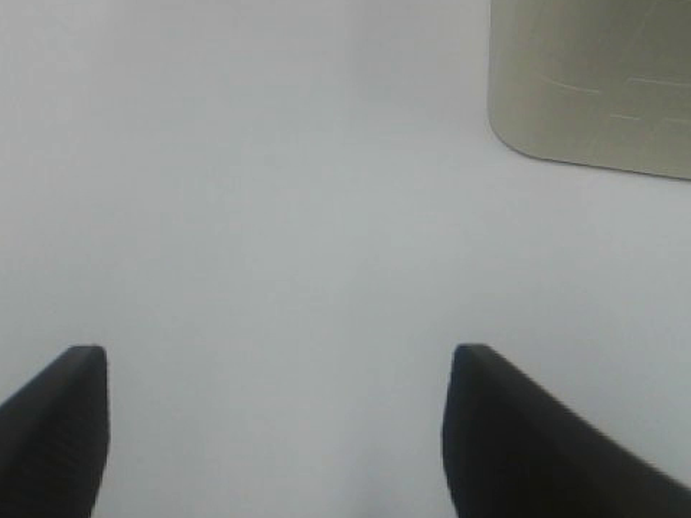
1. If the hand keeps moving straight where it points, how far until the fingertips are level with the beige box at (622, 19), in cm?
22.4cm
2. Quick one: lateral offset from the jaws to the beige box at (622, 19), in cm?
right 15.7cm
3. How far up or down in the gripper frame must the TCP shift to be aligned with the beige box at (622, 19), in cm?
up 3.6cm
